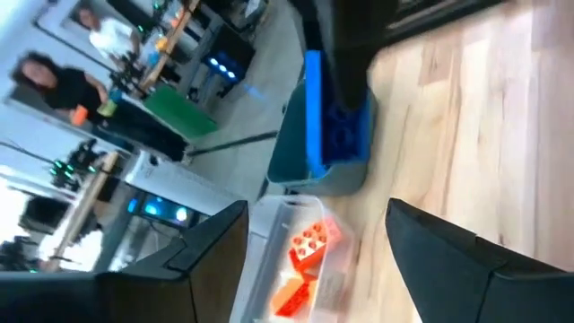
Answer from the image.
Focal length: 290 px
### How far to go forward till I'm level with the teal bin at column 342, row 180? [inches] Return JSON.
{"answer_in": 10.6}

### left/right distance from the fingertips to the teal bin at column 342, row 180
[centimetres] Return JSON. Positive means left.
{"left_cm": -6.0}

